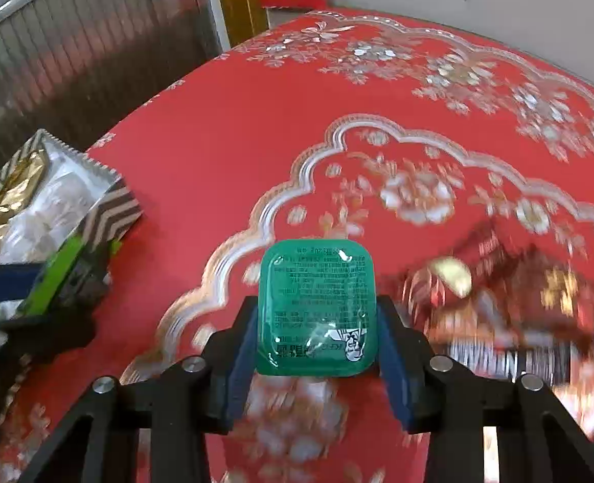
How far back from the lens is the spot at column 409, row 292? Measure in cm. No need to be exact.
approximately 14 cm
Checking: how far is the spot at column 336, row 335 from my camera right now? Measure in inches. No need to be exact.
approximately 4 in
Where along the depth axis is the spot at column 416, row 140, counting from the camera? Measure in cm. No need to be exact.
approximately 22 cm
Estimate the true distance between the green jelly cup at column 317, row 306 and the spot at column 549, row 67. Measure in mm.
approximately 475 mm
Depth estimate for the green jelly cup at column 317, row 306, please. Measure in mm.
approximately 109 mm
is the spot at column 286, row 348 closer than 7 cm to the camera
no
